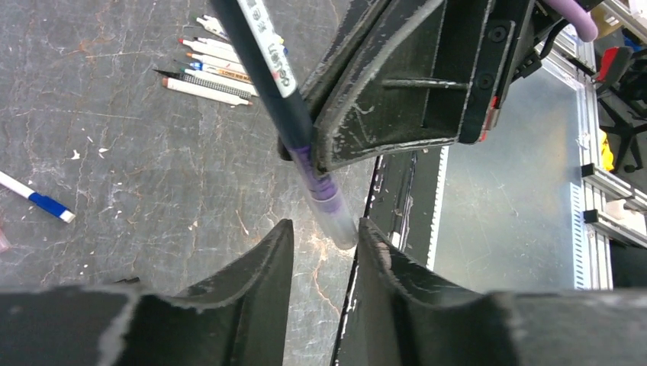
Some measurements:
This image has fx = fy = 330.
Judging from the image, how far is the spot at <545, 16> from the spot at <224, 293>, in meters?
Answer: Straight line: 0.250 meters.
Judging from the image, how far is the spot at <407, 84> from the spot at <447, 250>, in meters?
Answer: Straight line: 0.458 meters.
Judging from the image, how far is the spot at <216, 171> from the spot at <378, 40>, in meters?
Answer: Straight line: 0.344 meters.
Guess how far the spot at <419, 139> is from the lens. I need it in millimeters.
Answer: 132 millimeters.
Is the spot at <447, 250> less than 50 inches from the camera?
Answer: yes
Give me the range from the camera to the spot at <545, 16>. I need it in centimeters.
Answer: Somewhere near 20.9 centimeters.
